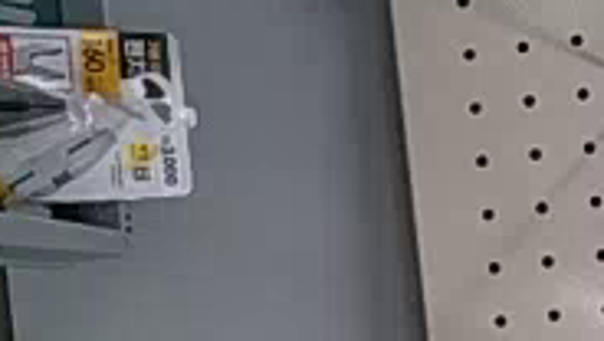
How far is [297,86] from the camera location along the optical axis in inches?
17.27

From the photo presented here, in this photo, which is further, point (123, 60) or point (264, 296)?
point (264, 296)

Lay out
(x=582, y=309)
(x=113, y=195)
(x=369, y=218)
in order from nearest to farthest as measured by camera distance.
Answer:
(x=113, y=195) < (x=582, y=309) < (x=369, y=218)

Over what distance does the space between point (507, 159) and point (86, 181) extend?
0.673 ft

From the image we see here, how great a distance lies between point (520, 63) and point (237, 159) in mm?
175

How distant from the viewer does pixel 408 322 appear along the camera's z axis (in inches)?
15.99

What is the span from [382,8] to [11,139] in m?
0.22

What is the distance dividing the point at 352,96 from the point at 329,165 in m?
0.04

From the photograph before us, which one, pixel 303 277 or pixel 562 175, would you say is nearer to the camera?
pixel 562 175

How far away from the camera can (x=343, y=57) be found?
434 mm

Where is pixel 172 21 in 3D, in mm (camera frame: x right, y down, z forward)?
(-74, -89, 463)

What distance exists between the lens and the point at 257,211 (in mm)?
437

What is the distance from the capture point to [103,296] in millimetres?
457

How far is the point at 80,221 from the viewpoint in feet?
1.08

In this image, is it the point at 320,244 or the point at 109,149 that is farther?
the point at 320,244

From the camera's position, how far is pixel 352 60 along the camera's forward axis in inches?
17.00

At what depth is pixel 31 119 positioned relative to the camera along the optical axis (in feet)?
0.96

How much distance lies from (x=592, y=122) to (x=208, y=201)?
0.23 metres

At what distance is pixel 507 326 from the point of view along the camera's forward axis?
0.36 metres

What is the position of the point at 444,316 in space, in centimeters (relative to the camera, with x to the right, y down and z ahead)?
(7.7, 7.9, 37.2)

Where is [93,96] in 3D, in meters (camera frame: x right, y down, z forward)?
(-0.081, -0.028, 0.311)

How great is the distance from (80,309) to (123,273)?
35 millimetres

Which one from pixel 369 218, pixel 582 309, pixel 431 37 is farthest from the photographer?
pixel 369 218
